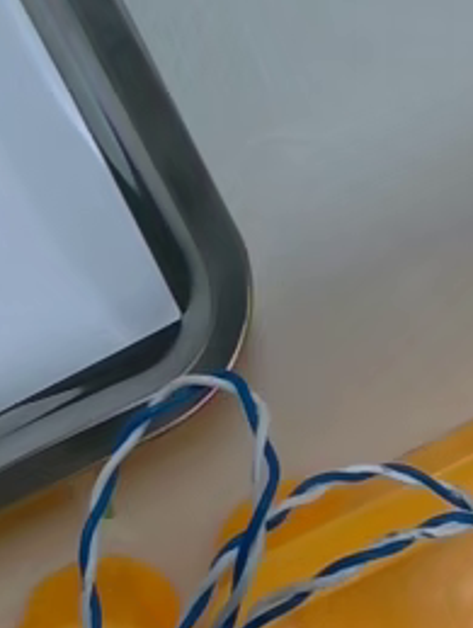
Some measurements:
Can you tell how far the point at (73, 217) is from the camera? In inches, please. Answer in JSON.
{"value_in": 11}
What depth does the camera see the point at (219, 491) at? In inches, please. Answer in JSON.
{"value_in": 12}
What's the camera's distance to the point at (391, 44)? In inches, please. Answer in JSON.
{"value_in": 11}
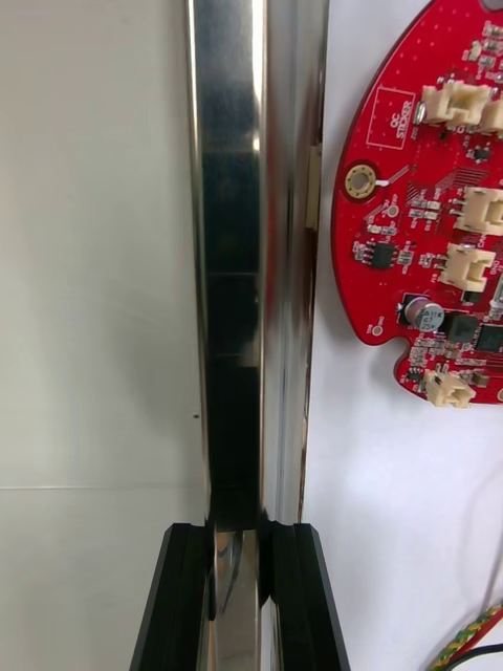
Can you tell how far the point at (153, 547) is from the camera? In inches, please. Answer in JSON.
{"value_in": 7}
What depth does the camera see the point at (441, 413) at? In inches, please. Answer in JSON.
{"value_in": 6}
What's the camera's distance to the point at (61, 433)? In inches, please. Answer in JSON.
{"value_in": 6}
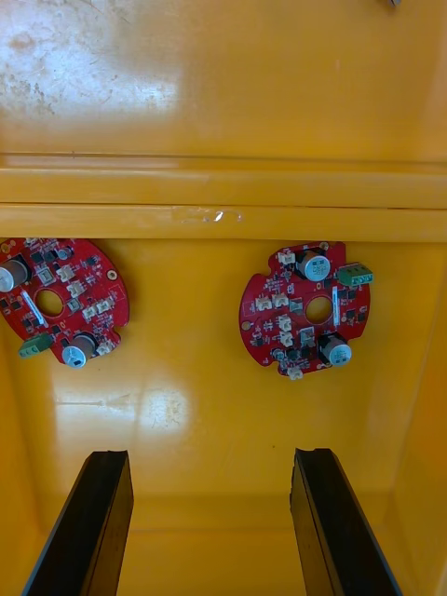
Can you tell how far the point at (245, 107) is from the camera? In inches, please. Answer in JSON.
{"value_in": 8}
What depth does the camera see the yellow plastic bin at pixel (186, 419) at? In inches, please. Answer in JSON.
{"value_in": 11}
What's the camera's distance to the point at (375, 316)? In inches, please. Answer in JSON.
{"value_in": 10}
